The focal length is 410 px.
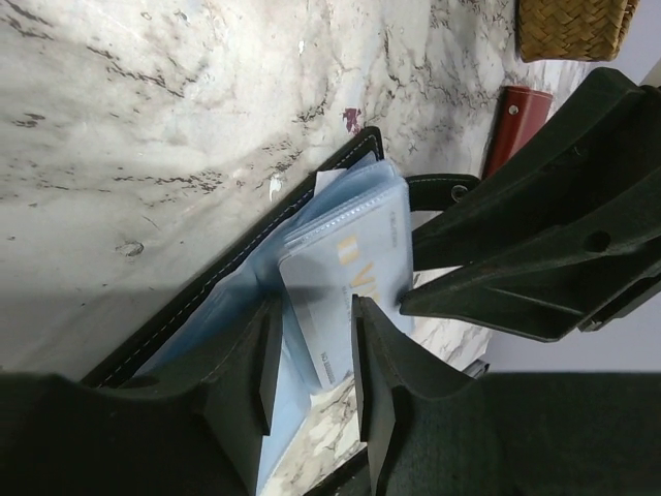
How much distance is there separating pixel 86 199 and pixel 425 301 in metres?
0.134

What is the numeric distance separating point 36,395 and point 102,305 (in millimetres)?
71

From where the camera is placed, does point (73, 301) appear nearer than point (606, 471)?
No

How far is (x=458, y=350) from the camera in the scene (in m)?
0.497

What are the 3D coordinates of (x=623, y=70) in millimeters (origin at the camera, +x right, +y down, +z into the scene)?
(450, -283, 622)

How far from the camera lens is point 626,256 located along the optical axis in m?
0.160

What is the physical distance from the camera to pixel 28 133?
0.253 feet

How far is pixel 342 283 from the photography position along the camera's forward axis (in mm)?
161

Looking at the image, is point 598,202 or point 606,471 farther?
point 598,202

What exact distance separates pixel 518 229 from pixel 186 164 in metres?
0.159

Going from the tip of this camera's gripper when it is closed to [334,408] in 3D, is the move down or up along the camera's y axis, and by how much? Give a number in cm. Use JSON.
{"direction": "down", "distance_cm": 7.4}

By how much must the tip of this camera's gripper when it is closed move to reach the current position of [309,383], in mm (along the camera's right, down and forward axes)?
(-4, 40, 34)

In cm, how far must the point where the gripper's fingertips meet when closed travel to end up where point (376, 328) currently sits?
4.5

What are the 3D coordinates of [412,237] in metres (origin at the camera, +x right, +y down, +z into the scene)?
(0.037, -0.007, 0.191)

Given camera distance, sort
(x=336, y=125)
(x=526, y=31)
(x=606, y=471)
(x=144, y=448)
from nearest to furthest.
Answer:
(x=606, y=471), (x=144, y=448), (x=336, y=125), (x=526, y=31)

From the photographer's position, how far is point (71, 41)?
78 mm

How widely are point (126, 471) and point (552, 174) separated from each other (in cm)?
18.1

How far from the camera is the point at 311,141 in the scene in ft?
0.478

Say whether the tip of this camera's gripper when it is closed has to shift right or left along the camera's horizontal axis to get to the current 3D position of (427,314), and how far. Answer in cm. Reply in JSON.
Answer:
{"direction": "right", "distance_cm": 4.9}

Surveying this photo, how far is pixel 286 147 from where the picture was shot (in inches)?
5.36

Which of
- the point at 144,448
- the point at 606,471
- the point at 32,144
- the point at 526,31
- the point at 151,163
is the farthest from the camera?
the point at 526,31

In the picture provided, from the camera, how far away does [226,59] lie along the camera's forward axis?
0.351 feet

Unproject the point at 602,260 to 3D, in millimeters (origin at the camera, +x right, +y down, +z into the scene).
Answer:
(114, 3, 170)

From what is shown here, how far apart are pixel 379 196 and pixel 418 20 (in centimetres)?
8.9

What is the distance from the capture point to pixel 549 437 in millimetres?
31

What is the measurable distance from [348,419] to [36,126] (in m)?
0.241
